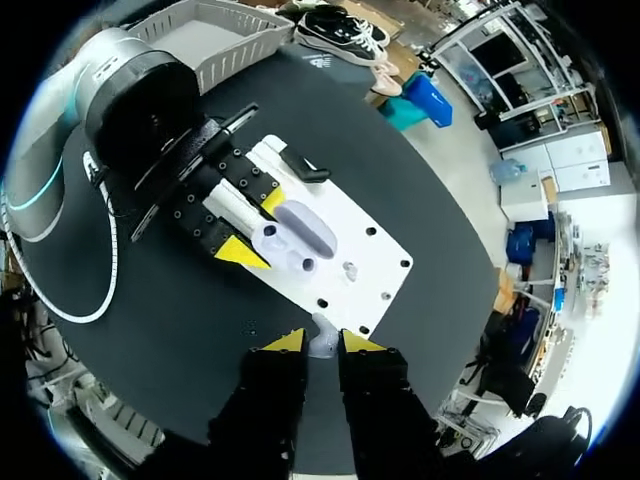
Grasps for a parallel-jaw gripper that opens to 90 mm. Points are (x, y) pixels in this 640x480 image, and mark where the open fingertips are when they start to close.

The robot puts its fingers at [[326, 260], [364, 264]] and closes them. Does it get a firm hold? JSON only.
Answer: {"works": false, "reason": "blocked"}

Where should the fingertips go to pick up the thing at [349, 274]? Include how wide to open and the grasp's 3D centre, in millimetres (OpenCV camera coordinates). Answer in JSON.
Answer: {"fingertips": [[336, 257], [353, 289]], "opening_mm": 50, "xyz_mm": [28, 30, 278]}

